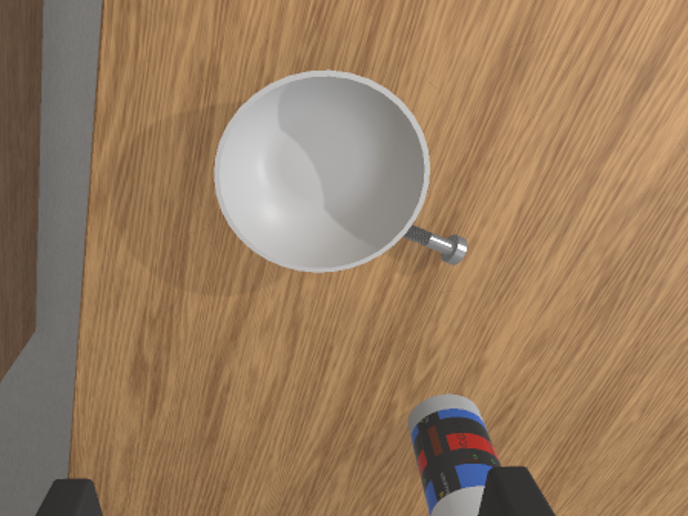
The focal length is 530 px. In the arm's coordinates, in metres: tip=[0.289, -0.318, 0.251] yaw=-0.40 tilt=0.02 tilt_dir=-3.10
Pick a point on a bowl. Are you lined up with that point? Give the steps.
Bowl: at (321, 171)
Where the gripper would land: (292, 171)
Gap right in the picture ≈ 0.017 m
Gap up in the picture ≈ 0.000 m
Picture right, in the arm's axes = (cos(yaw), sin(yaw)) = (cos(-0.40), sin(-0.40)) = (0.921, -0.389)
Picture up, in the arm's axes = (-sin(yaw), cos(yaw)) = (0.389, 0.921)
Move = gap right · picture right + gap up · picture up = 0.017 · (0.921, -0.389) + 0.000 · (0.389, 0.921) = (0.016, -0.007) m
Target = tip + move = (0.289, -0.318) + (0.016, -0.007) = (0.305, -0.325) m
Distance to move = √(0.016² + (-0.007)²) = 0.017 m
Lined up (within 0.02 m)? 0.017 < 0.02, so yes
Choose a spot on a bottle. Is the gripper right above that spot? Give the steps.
Bottle: at (452, 453)
Where the gripper would land: (292, 171)
Gap right in the picture ≈ 0.108 m
Gap up in the picture ≈ -0.190 m
Picture right, in the arm's axes = (cos(yaw), sin(yaw)) = (cos(-0.40), sin(-0.40)) = (0.921, -0.389)
Picture up, in the arm's axes = (-sin(yaw), cos(yaw)) = (0.389, 0.921)
Move = gap right · picture right + gap up · picture up = 0.108 · (0.921, -0.389) + (-0.190) · (0.389, 0.921) = (0.026, -0.217) m
Target = tip + move = (0.289, -0.318) + (0.026, -0.217) = (0.315, -0.535) m
Distance to move = √(0.026² + (-0.217)²) = 0.219 m
Lined up (within 0.02 m)? 0.219 ≥ 0.02, so no
